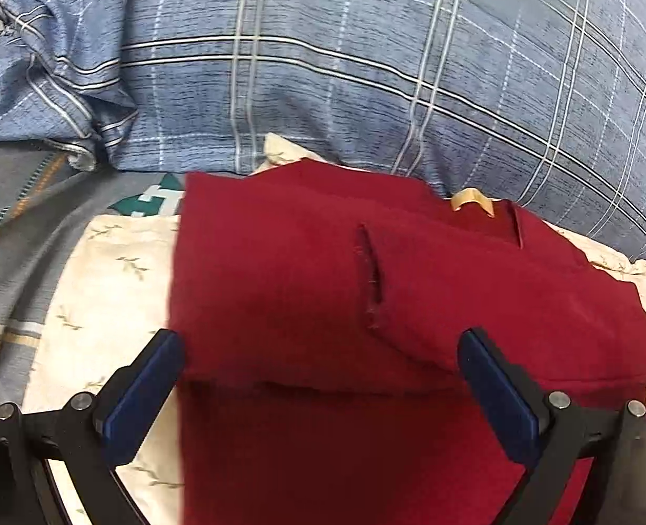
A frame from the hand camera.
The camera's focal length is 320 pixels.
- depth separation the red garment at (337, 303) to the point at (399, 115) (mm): 72
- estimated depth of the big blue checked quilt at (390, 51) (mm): 207
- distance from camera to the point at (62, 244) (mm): 181
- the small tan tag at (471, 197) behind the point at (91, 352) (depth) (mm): 119
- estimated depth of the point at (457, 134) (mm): 246
